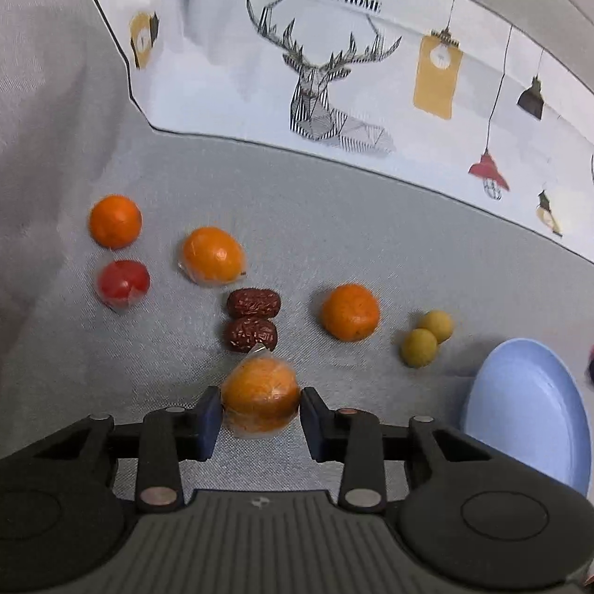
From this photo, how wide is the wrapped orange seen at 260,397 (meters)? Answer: 0.04
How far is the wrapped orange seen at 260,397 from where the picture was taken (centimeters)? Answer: 14
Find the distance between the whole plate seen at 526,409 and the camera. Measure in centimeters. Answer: 24
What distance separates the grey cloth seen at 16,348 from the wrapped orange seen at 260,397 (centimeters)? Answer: 16
